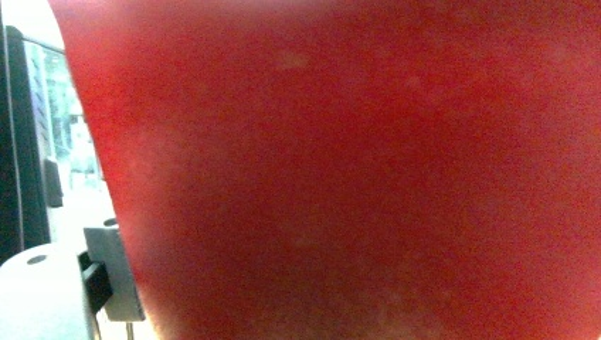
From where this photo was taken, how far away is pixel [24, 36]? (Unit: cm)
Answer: About 100.8 centimetres
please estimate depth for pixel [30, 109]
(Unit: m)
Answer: About 1.030 metres
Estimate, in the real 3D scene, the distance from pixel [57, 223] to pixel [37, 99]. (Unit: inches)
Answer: About 18.4 inches
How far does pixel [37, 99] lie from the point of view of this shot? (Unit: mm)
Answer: About 1065 millimetres
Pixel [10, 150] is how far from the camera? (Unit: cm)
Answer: About 96.0 centimetres
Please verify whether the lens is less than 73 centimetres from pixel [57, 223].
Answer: No
